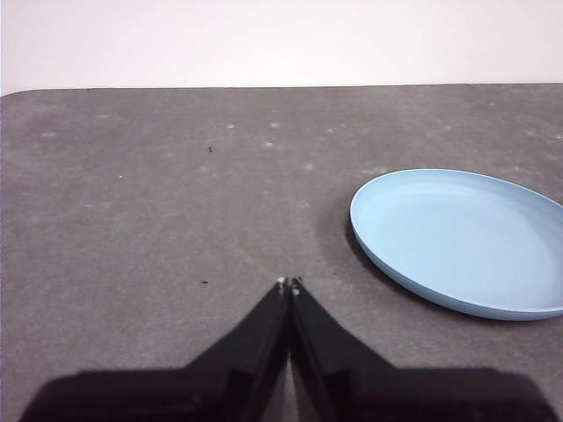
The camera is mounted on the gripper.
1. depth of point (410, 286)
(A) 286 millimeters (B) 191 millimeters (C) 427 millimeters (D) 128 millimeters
A
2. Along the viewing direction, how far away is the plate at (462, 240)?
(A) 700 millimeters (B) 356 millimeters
B
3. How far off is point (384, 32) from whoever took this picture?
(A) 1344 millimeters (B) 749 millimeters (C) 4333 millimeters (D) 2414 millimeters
B
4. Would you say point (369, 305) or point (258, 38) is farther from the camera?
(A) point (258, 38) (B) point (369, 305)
A
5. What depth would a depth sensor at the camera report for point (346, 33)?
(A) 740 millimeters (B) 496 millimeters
A
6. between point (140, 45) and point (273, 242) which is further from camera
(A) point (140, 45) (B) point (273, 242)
A
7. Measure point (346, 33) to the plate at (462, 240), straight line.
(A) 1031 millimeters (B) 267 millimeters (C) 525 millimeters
C
